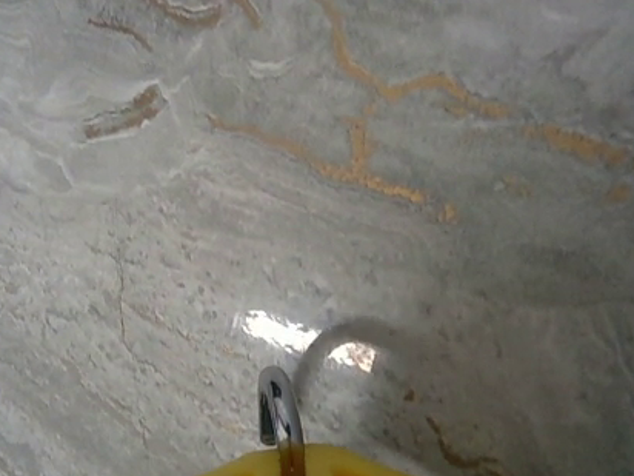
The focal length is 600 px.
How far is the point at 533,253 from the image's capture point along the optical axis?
8.5 cm

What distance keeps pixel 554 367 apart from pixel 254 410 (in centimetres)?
5.7

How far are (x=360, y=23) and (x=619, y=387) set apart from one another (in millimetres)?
64

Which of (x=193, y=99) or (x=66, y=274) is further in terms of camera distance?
(x=66, y=274)

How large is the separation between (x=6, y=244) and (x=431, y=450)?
4.49 inches

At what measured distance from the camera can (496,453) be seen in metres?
0.093

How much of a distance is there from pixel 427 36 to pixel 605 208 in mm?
34

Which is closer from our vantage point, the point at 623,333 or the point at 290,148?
the point at 623,333

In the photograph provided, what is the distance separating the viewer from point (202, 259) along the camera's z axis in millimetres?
116

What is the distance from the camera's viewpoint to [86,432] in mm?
145

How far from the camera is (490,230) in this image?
8.8cm

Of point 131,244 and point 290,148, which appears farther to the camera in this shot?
point 131,244

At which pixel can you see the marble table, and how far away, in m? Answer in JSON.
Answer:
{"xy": [485, 111], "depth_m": 0.085}

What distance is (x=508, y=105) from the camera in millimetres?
84

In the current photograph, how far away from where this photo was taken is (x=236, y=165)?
4.25 inches

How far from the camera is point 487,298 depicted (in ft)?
0.294

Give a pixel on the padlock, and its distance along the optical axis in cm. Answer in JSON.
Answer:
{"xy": [280, 408], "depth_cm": 9.9}

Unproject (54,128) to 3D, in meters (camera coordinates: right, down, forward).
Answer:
(-0.058, -0.024, 0.131)

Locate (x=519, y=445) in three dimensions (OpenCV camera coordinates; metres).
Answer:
(0.030, 0.031, 0.091)
